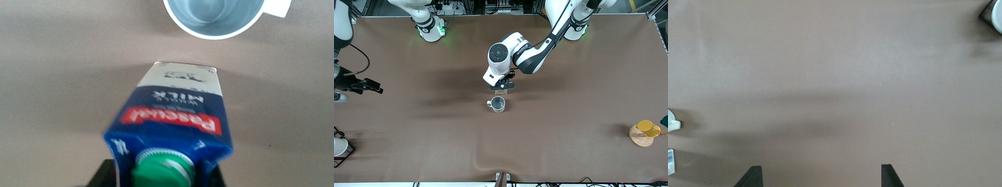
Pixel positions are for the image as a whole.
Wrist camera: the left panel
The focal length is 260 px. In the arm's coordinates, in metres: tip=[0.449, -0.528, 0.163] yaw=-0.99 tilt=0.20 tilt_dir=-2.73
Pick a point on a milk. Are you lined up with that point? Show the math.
Milk: at (174, 115)
Going straight down, the gripper lands at: (160, 182)
Gap right in the picture ~ 0.011 m
Gap up in the picture ~ 0.050 m
Picture right, in the arm's axes = (cos(yaw), sin(yaw)) = (cos(-0.99), sin(-0.99)) = (0.549, -0.836)
Picture up, in the arm's axes = (-sin(yaw), cos(yaw)) = (0.836, 0.549)
Move = gap right * picture right + gap up * picture up = 0.011 * (0.549, -0.836) + 0.050 * (0.836, 0.549) = (0.048, 0.018) m
New position = tip + move = (0.449, -0.528) + (0.048, 0.018) = (0.497, -0.510) m
Length of the move = sqrt(0.048**2 + 0.018**2) = 0.051 m
Lined up (within 0.02 m)? 0.051 >= 0.02, so no
